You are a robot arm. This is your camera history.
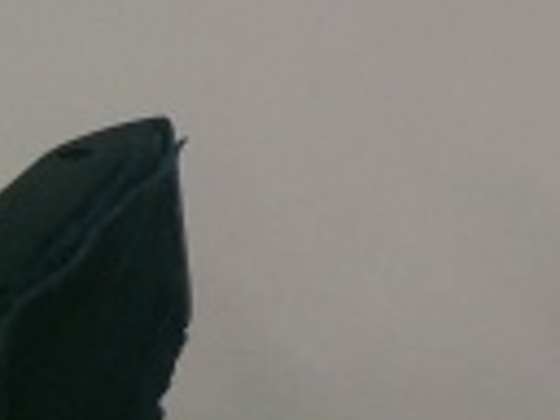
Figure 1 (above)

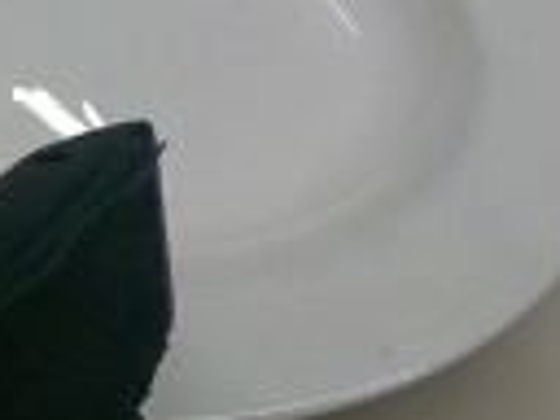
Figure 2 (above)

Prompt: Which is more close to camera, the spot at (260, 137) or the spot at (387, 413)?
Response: the spot at (387, 413)

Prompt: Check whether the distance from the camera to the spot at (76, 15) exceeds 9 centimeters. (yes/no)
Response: yes

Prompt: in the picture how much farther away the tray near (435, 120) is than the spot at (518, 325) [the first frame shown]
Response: approximately 3.0 centimeters

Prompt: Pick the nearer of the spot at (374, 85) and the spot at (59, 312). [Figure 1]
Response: the spot at (59, 312)

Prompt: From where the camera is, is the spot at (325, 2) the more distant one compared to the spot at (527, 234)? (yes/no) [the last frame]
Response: yes

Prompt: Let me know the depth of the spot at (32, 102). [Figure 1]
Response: approximately 20.6 centimeters

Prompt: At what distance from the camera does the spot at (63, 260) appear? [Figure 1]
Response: approximately 7.5 centimeters

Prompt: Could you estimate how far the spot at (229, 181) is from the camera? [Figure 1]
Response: approximately 19.7 centimeters

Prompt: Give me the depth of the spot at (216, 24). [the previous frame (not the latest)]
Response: approximately 22.4 centimeters

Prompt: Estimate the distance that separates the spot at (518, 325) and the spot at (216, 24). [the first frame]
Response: approximately 9.8 centimeters

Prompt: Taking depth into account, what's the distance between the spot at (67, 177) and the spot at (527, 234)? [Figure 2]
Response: approximately 10.6 centimeters

